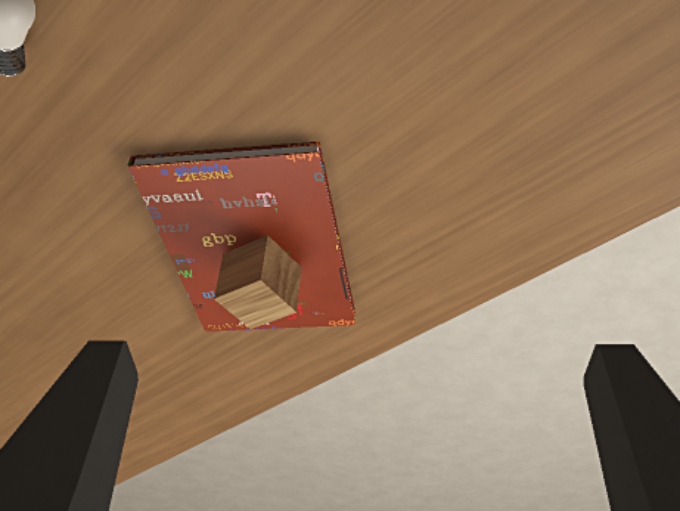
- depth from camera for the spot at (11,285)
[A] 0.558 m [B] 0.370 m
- [A] 0.558 m
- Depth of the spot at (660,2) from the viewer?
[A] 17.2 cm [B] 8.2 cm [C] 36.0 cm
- [C] 36.0 cm
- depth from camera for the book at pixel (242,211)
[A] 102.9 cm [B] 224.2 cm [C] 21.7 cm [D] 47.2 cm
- [D] 47.2 cm
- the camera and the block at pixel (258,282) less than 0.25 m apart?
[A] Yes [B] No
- [B] No
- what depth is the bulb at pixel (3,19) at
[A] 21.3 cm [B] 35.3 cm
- [B] 35.3 cm
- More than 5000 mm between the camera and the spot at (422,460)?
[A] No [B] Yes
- [A] No
